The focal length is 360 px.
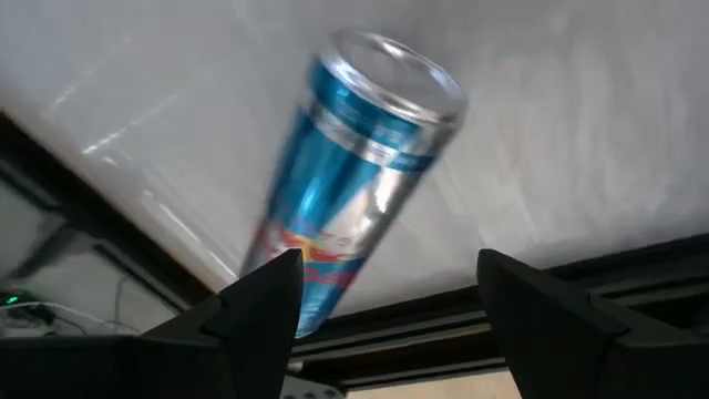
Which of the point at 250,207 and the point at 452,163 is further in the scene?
the point at 250,207

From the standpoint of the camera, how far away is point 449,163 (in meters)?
0.14

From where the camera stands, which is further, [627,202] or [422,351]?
[422,351]

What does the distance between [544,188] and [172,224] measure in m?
0.18

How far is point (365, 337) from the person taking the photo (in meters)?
0.22

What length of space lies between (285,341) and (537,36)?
0.366 ft

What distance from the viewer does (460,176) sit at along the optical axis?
0.14 meters

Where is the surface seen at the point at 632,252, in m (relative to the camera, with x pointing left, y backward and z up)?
(-0.120, -0.157, -0.022)

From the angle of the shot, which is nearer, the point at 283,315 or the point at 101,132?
the point at 283,315

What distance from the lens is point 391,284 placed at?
19.5 cm

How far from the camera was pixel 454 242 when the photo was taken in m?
0.17

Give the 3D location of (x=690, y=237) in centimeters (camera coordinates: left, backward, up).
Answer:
(-14.0, -14.9, -1.5)

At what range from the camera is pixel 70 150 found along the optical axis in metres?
0.17

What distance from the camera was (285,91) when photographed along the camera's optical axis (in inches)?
5.28

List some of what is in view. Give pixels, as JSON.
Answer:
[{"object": "slim blue-and-silver can", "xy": [355, 166]}]

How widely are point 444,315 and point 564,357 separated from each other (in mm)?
129

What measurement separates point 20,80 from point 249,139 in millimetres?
100

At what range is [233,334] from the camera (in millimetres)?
61
